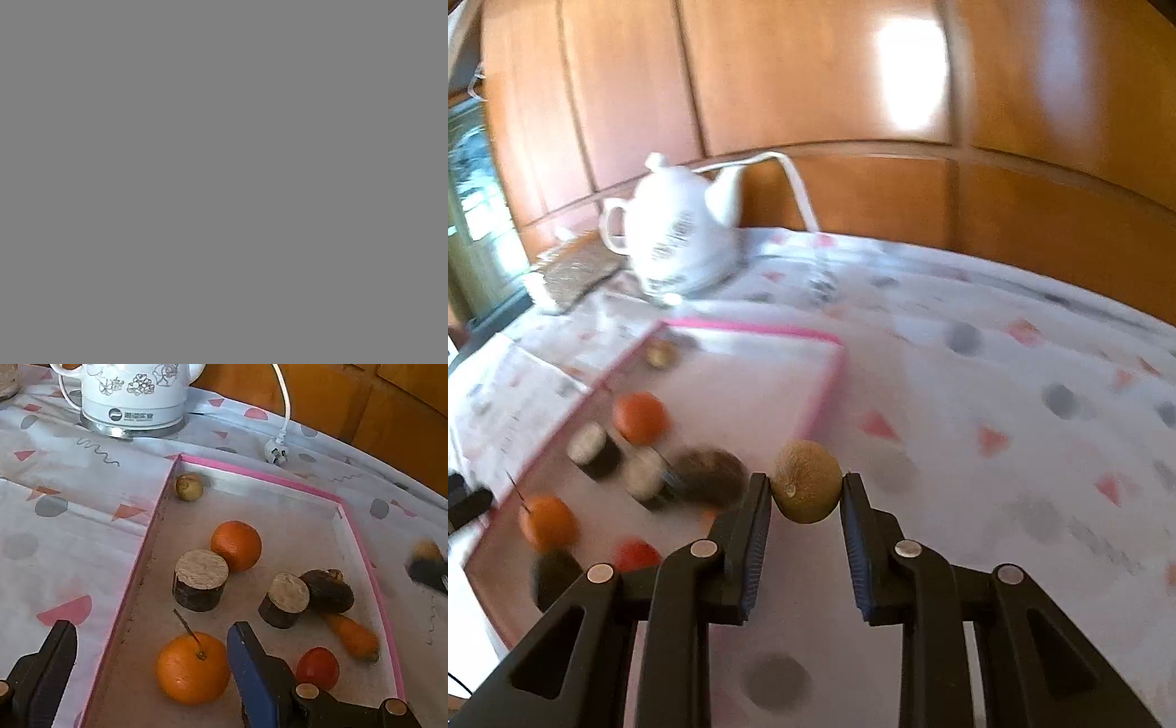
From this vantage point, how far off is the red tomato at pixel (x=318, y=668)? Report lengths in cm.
Looking through the camera, the red tomato at pixel (x=318, y=668) is about 17.8 cm away.
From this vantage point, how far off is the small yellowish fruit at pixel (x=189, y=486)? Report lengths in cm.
Looking through the camera, the small yellowish fruit at pixel (x=189, y=486) is about 28.5 cm away.
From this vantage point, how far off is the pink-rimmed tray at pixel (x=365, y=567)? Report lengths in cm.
Looking through the camera, the pink-rimmed tray at pixel (x=365, y=567) is about 26.4 cm away.
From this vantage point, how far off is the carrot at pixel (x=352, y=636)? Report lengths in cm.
Looking through the camera, the carrot at pixel (x=352, y=636) is about 21.5 cm away.
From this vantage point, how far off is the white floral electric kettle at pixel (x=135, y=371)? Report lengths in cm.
Looking through the camera, the white floral electric kettle at pixel (x=135, y=371) is about 32.6 cm away.
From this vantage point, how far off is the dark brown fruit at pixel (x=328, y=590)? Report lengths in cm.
Looking through the camera, the dark brown fruit at pixel (x=328, y=590) is about 22.1 cm away.
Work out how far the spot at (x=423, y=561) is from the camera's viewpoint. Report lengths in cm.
The depth of the spot at (x=423, y=561) is 19.8 cm.
